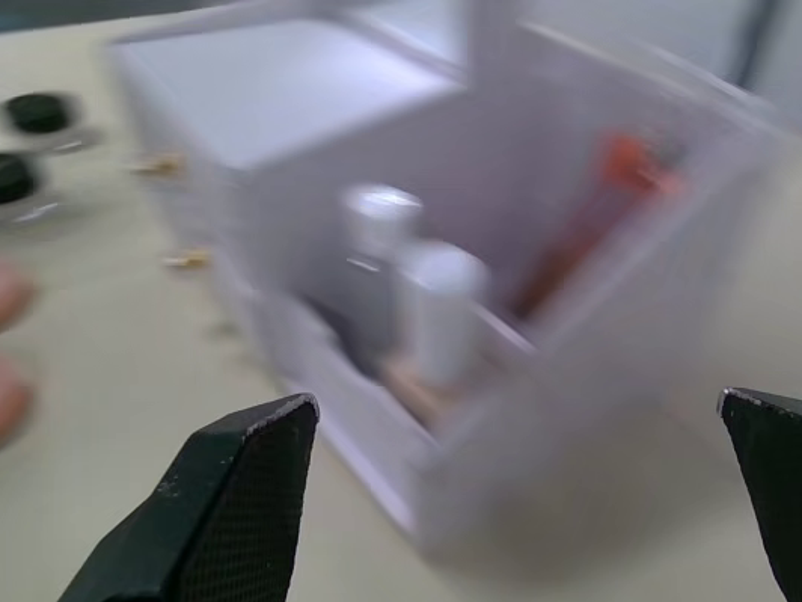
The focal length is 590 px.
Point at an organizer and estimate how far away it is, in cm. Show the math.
Pixel: (352, 101)
Edges: (240, 326), (612, 60)
Size in pixels = √((612 − 240)² + (326 − 60)²) = 457 px
True size ≈ 21.8 cm
Distance = focal length × true size ÷ size in pixels = 590 × 21.8 ÷ 457 = 28.1 cm
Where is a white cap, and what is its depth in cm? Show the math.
Pixel: (385, 215)
Edges: (345, 213), (417, 230)
Size in pixels = √((417 − 345)² + (230 − 213)²) = 74 px
True size ≈ 2.8 cm
Distance = focal length × true size ÷ size in pixels = 590 × 2.8 ÷ 74 = 22.3 cm
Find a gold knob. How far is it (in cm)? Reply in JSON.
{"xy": [168, 165], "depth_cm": 26.8}
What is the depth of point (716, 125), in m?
0.243
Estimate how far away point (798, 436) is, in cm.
7.9
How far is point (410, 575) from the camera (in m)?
0.236
